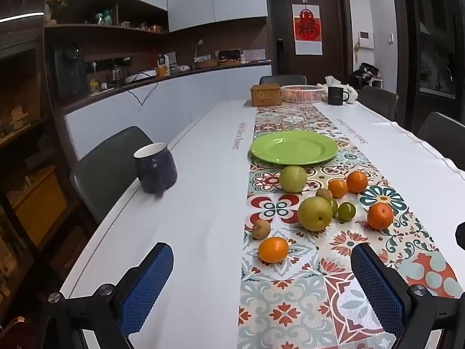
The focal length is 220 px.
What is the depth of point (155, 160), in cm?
39.0
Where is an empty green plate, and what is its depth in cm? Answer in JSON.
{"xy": [294, 148], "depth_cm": 54.9}
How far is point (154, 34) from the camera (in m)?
1.609
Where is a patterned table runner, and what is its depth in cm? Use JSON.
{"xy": [292, 299], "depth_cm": 21.1}
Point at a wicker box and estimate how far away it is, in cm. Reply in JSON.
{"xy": [265, 94], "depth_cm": 104.7}
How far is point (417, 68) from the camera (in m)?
1.457
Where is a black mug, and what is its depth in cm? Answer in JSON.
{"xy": [336, 95], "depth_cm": 101.3}
